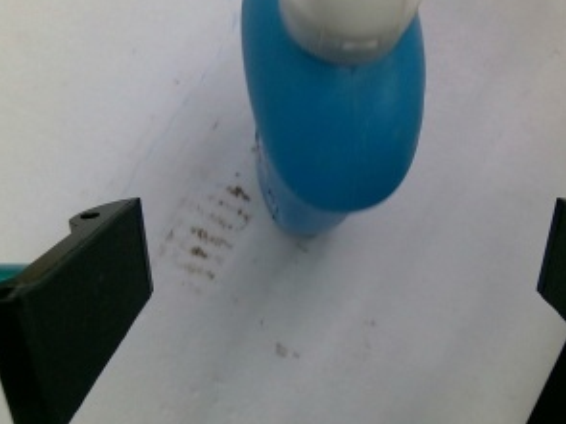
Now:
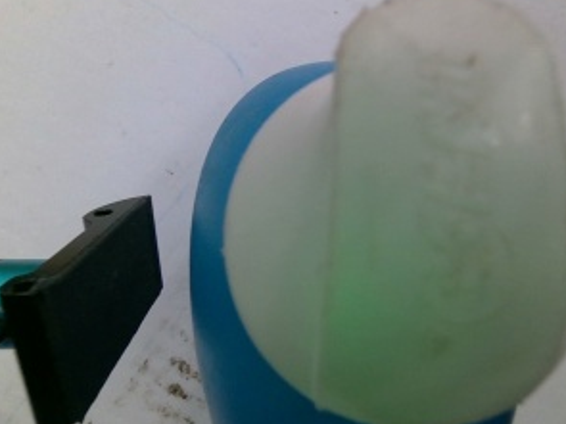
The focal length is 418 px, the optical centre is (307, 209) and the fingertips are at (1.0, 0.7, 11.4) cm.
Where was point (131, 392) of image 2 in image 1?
[161, 255]
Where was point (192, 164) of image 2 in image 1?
[195, 72]
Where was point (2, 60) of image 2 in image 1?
out of view
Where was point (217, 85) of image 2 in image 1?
[208, 6]
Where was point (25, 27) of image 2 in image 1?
out of view
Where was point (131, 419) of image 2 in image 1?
[165, 275]
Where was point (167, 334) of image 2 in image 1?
[187, 210]
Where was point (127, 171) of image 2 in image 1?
[142, 85]
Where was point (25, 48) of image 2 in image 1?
out of view
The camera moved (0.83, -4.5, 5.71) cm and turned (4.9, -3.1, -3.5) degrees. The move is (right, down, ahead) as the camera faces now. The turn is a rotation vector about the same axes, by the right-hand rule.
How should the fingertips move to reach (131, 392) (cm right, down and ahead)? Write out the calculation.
Same point in image 1: (161, 255)
Lens distortion: small
Corrected for the turn = (161, 255) rotated by (-4.9, 3.1, 3.5) degrees = (181, 282)
Parallax in y = 282 - 392 = -110 px
Pixels from centre = 282 - 209 = 73 px
Depth = (focal length * move down - pixels from centre * move ahead) / parallax = (418 * (-4.5) - 73 * 5.71) / (-110) = (-1881 - 416.83) / (-110) = -2297.83 / (-110) = 20.9 cm
Right of the camera = (x - centre x) * depth / focal length = (131 - 307) * 20.9 / 418 = -8.8 cm
Down from the camera = (y - centre y) * depth / focal length = (392 - 209) * 20.9 / 418 = 9.2 cm
Offset = (right, down, depth) - fingertips = (-8.8, 9.2, 20.9) - (1.0, 0.7, 11.4) = (-9.8, 8.5, 9.5) cm
If I closed now, would that point be between the fingertips? no
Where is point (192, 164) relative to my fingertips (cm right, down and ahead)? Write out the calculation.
Same point in image 1: (195, 72)
Lens distortion: small
Corrected for the turn = (195, 72) rotated by (-4.9, 3.1, 3.5) degrees = (228, 106)
Parallax in y = 106 - 164 = -58 px
Pixels from centre = 106 - 209 = -103 px
Depth = (focal length * move down - pixels from centre * move ahead) / parallax = (418 * (-4.5) - (-103) * 5.71) / (-58) = (-1881 - (-588.13)) / (-58) = -1292.87 / (-58) = 22.3 cm
Right of the camera = (x - centre x) * depth / focal length = (192 - 307) * 22.3 / 418 = -6.1 cm
Down from the camera = (y - centre y) * depth / focal length = (164 - 209) * 22.3 / 418 = -2.4 cm
Offset = (right, down, depth) - fingertips = (-6.1, -2.4, 22.3) - (1.0, 0.7, 11.4) = (-7.1, -3.1, 10.9) cm
If I closed now, would that point be between the fingertips? no
